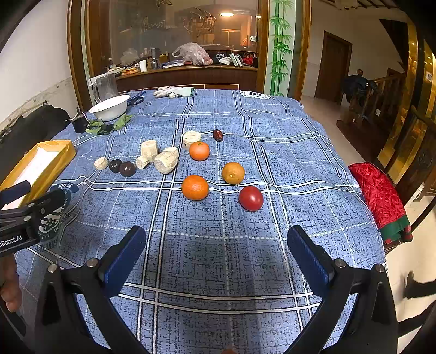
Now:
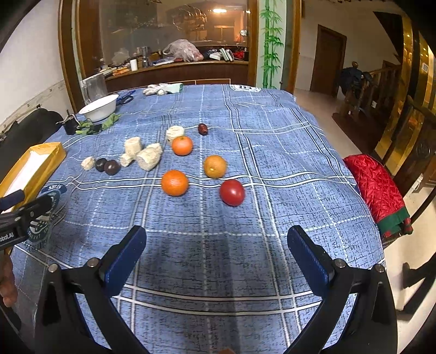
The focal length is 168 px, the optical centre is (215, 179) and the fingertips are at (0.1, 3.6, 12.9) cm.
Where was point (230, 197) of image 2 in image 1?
[249, 203]
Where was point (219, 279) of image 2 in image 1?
[241, 280]
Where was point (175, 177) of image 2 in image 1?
[197, 182]
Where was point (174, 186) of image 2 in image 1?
[195, 191]
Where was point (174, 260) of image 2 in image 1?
[196, 262]
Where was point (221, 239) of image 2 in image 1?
[242, 242]
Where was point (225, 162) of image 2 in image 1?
[243, 169]
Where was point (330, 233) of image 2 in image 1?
[339, 237]
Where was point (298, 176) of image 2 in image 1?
[310, 184]
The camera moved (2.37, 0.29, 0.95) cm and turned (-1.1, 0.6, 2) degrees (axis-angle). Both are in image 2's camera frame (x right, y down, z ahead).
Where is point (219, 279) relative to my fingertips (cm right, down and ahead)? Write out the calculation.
Match in image 1: (241, 280)
Lens distortion: too large to triangulate
Depth by eye ≈ 13.8 cm
Right of the camera ≈ 0.4 cm
Down from the camera ≈ 9.4 cm
Offset = (right, down, depth) - fingertips = (0.4, 9.4, 13.8) - (0.1, 3.6, 12.9) = (0.3, 5.8, 0.9) cm
Between the fingers? no
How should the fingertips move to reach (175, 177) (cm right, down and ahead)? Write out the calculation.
Match in image 1: (197, 182)
Lens distortion: small
Corrected for the turn = (197, 182) rotated by (1.1, -0.6, -2) degrees = (195, 179)
Shift in x = 195 - 175 = 20 px
Pixels from centre = 195 - 215 = -20 px
Depth = (focal length * move right - pixels from centre * move ahead) / shift = (168 * 2.37 - (-20) * 0.95) / 20 = (398.16 - (-19)) / 20 = 417.16 / 20 = 20.9 cm
Right of the camera = (x - centre x) * depth / focal length = (175 - 215) * 20.9 / 168 = -5.0 cm
Down from the camera = (y - centre y) * depth / focal length = (177 - 179) * 20.9 / 168 = -0.2 cm
Offset = (right, down, depth) - fingertips = (-5.0, -0.2, 20.9) - (0.1, 3.6, 12.9) = (-5.1, -3.8, 8.0) cm
Between the fingers? no
